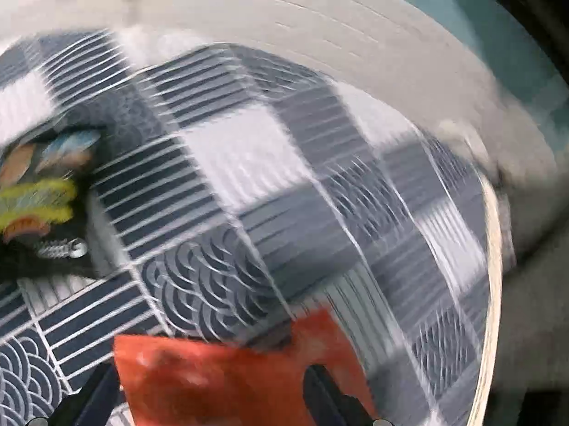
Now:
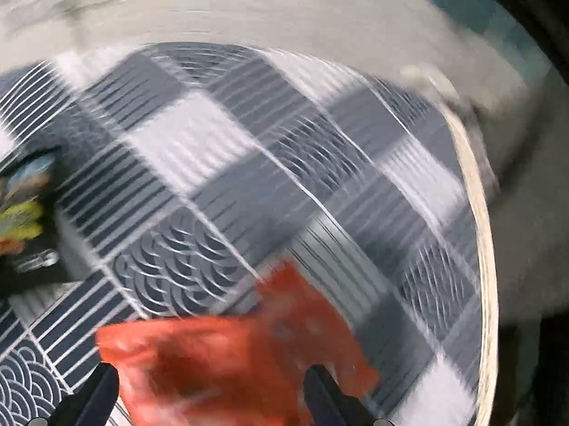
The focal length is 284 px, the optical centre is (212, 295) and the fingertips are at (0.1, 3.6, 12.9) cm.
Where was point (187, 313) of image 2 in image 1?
[214, 336]
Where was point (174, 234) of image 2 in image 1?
[214, 250]
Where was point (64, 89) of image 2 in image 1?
[121, 64]
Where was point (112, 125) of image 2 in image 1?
[168, 118]
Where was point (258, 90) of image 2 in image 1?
[321, 120]
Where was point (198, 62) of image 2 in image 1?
[267, 74]
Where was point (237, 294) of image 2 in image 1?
[266, 326]
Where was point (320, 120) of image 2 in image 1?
[372, 165]
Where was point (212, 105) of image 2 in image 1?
[275, 123]
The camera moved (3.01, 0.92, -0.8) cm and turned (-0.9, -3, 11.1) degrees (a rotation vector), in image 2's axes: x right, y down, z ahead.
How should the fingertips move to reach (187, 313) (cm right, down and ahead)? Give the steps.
Match in image 1: (214, 336)
Lens distortion: small
Without the rotation = (214, 336) rotated by (0.9, 3, -11.1) degrees = (236, 329)
Parallax in x = 236 - 187 = 49 px
Pixels from centre = 236 - 212 = 24 px
Depth = (focal length * move right - pixels from centre * move ahead) / parallax = (284 * 3.01 - 24 * (-0.8)) / 49 = (854.84 - (-19.2)) / 49 = 874.04 / 49 = 17.8 cm
Right of the camera = (x - centre x) * depth / focal length = (187 - 212) * 17.8 / 284 = -1.6 cm
Down from the camera = (y - centre y) * depth / focal length = (313 - 295) * 17.8 / 284 = 1.1 cm
From the fingertips = (right, down, depth) - fingertips = (-1.6, 1.1, 17.8) - (0.1, 3.6, 12.9) = (-1.7, -2.5, 4.9) cm
Between the fingers? no
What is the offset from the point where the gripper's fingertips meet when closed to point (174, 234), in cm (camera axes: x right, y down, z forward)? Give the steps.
Match in image 1: (214, 250)
Lens distortion: small
Without the rotation = (214, 250) rotated by (0.9, 3, -11.1) degrees = (220, 244)
Parallax in x = 220 - 174 = 46 px
Pixels from centre = 220 - 212 = 8 px
Depth = (focal length * move right - pixels from centre * move ahead) / parallax = (284 * 3.01 - 8 * (-0.8)) / 46 = (854.84 - (-6.4)) / 46 = 861.24 / 46 = 18.7 cm
Right of the camera = (x - centre x) * depth / focal length = (174 - 212) * 18.7 / 284 = -2.5 cm
Down from the camera = (y - centre y) * depth / focal length = (234 - 295) * 18.7 / 284 = -4.0 cm
From the fingertips = (right, down, depth) - fingertips = (-2.5, -4.0, 18.7) - (0.1, 3.6, 12.9) = (-2.6, -7.6, 5.8) cm
Between the fingers? no
